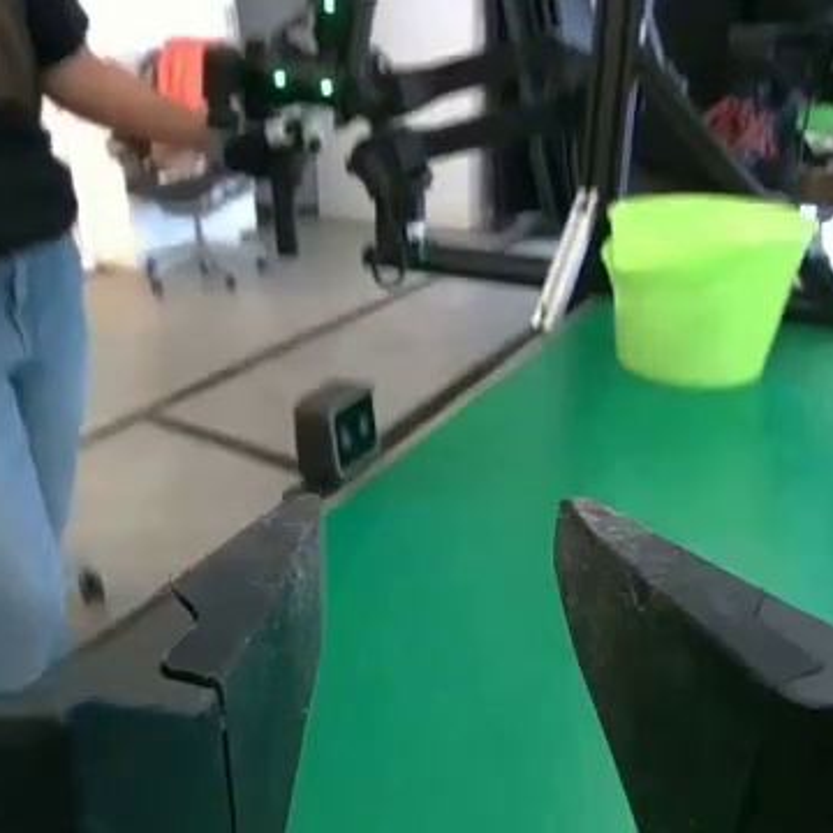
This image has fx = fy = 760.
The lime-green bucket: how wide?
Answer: Approximately 11.8 cm
